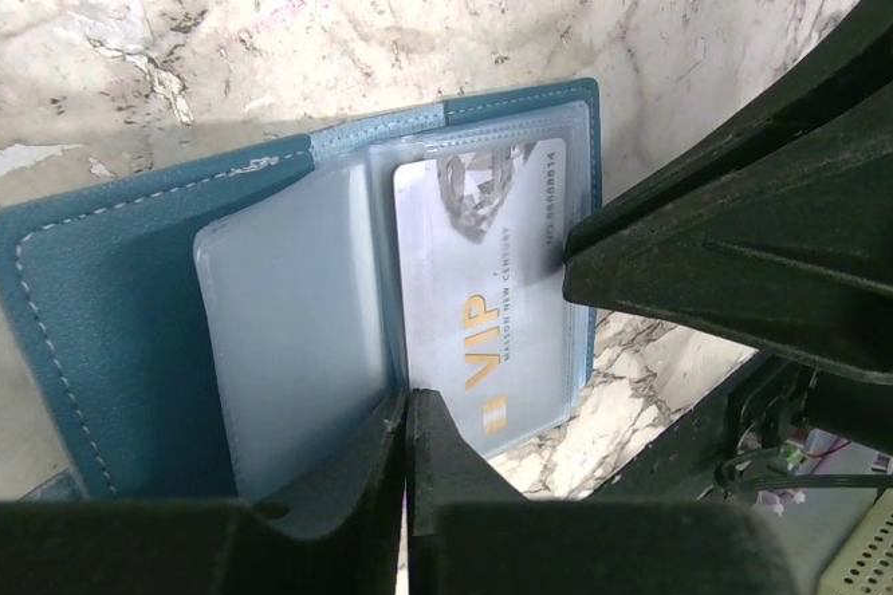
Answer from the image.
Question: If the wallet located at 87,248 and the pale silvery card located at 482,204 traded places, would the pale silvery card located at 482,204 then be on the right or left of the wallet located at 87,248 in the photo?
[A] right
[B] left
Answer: [B] left

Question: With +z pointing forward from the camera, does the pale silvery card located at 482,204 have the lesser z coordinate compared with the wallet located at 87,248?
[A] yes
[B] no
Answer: [B] no

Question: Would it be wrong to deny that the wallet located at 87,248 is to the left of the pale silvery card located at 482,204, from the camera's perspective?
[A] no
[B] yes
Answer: [B] yes

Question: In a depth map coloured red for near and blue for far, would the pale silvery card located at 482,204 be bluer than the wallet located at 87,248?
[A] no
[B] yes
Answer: [B] yes

